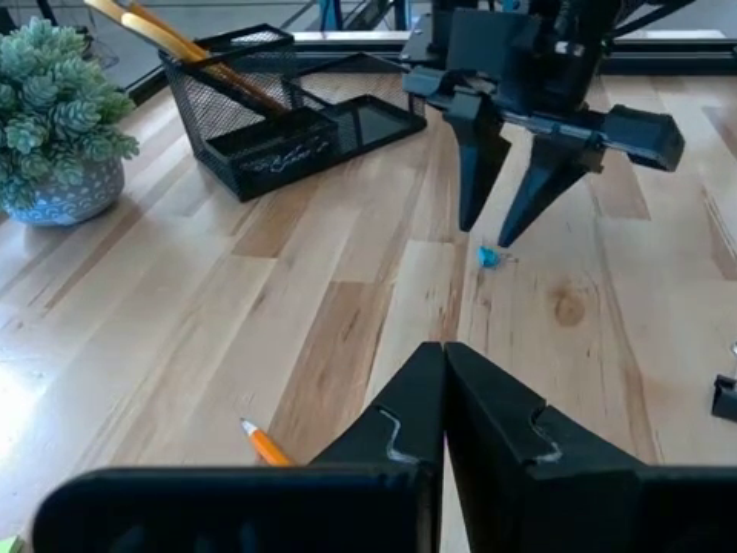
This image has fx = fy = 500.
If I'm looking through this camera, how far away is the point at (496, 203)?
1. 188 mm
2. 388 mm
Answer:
2
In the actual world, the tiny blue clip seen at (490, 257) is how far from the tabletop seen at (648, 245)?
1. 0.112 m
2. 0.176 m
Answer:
1
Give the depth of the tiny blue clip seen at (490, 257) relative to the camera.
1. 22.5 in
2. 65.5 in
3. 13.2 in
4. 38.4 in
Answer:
3
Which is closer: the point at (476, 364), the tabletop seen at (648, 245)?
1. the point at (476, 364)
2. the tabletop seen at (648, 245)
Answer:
1
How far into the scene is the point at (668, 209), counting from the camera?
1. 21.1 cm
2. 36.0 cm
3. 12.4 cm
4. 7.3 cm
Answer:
2
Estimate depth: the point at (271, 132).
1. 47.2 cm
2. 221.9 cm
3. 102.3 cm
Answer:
1
